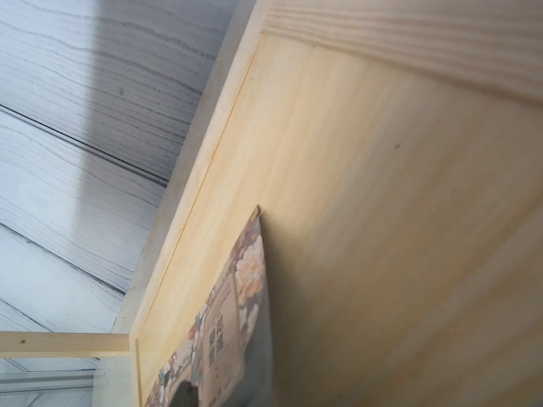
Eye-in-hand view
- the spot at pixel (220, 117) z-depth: 18 centimeters
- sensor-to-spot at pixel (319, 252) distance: 10 centimeters
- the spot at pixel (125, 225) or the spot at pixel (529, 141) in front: the spot at pixel (529, 141)
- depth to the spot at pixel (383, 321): 8 centimeters
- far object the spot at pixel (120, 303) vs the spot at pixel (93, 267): the spot at pixel (120, 303)
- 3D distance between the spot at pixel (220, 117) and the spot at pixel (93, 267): 35 centimeters
